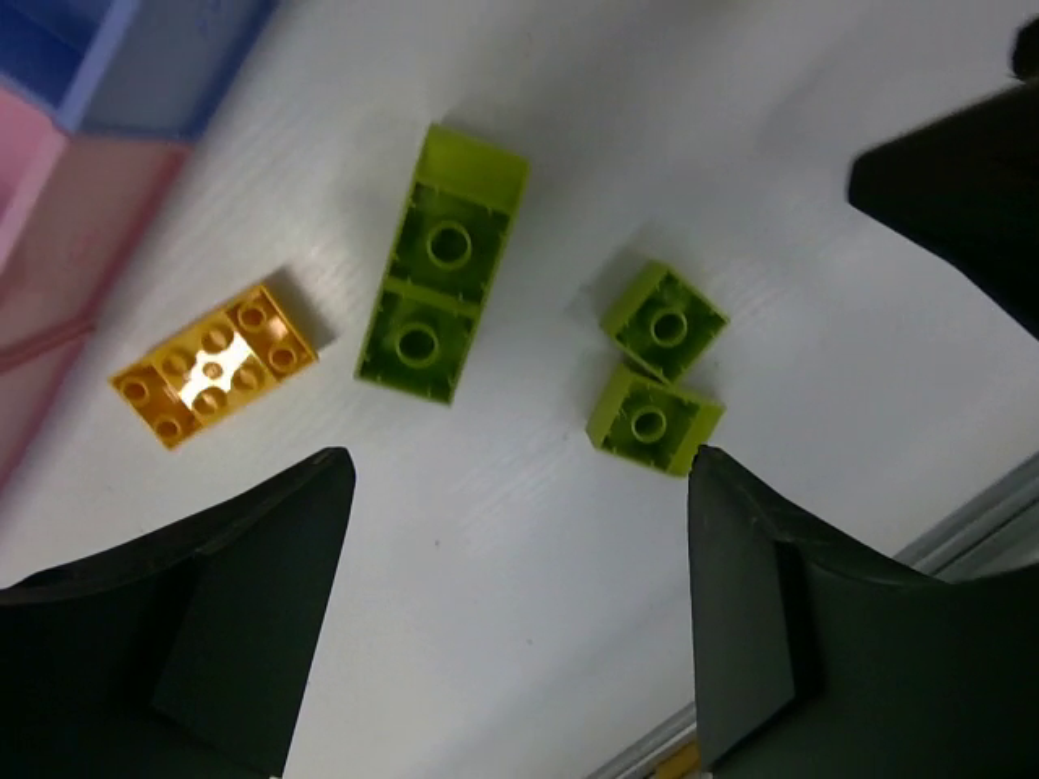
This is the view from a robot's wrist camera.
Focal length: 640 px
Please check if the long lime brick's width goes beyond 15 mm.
Yes
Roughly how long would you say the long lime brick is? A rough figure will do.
The estimated length of the long lime brick is 79 mm.
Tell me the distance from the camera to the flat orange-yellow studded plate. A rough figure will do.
Relative to the camera, the flat orange-yellow studded plate sits at a depth of 212 mm.
